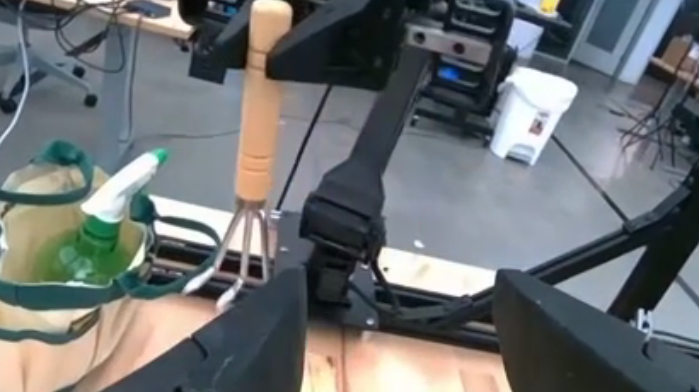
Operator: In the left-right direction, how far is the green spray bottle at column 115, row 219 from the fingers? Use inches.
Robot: 8.6 left
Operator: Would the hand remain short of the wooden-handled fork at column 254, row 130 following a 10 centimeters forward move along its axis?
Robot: yes
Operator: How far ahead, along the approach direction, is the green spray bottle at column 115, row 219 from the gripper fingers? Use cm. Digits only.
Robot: 34.5
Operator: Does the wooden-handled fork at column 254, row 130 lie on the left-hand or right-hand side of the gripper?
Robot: left
